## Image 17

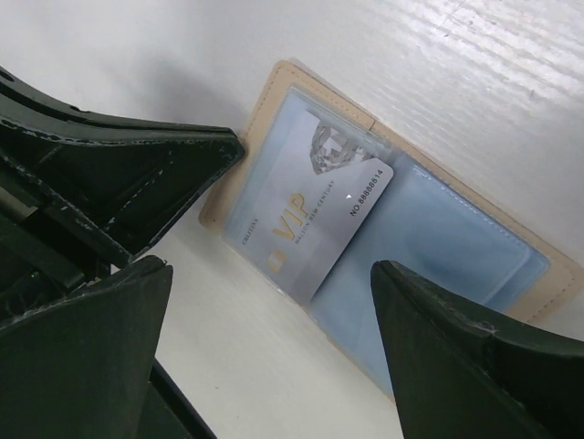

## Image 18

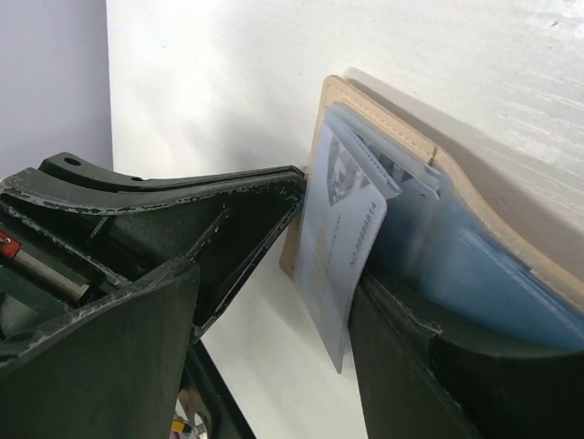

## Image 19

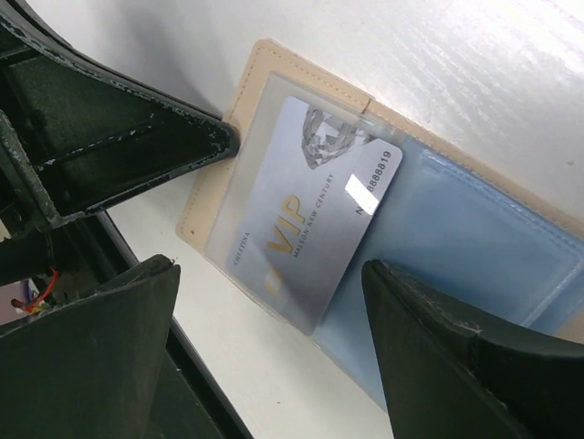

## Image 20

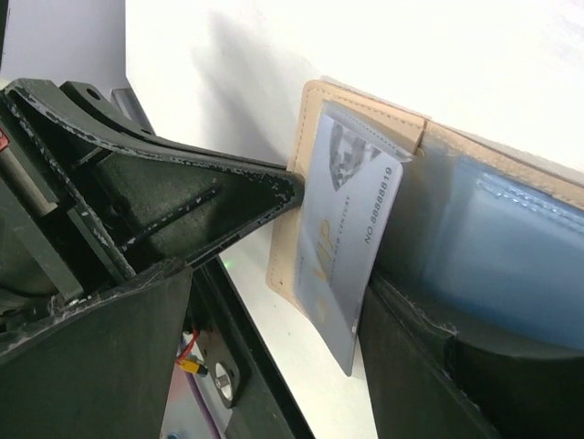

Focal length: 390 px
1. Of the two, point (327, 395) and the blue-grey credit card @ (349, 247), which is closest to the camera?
blue-grey credit card @ (349, 247)
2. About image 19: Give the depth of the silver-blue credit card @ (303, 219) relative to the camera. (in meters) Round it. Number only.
0.17
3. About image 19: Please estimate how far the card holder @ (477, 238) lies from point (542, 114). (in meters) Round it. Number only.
0.04
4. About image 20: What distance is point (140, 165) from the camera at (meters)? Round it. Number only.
0.16
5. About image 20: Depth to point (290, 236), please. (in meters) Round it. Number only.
0.19
